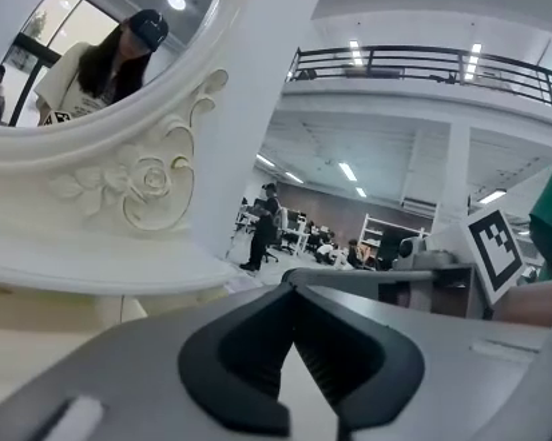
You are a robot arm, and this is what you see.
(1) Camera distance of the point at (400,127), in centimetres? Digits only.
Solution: 222.5
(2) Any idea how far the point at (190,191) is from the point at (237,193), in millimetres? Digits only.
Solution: 174
